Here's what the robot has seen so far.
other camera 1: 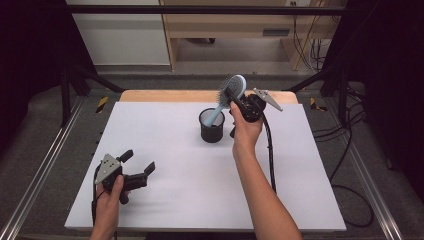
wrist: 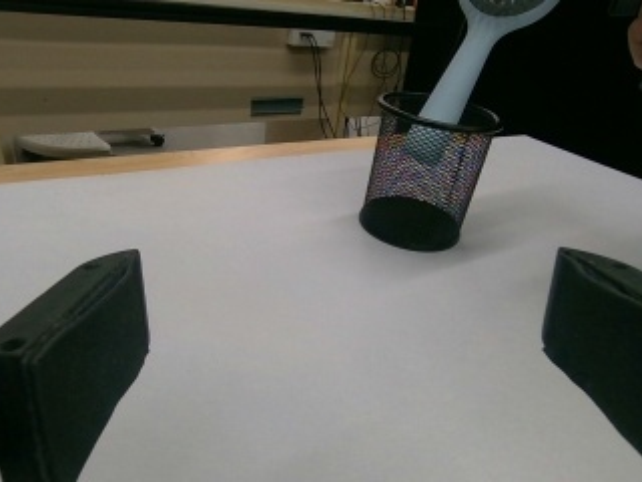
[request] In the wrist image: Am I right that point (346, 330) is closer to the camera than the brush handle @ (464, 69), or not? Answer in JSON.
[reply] {"answer": true}
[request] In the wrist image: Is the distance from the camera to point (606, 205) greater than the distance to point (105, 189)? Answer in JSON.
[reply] {"answer": true}
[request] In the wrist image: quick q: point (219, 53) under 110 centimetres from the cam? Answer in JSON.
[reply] {"answer": false}
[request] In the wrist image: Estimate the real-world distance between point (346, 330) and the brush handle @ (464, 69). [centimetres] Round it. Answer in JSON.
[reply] {"answer_cm": 20}
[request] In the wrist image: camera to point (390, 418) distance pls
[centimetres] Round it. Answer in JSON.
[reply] {"answer_cm": 20}
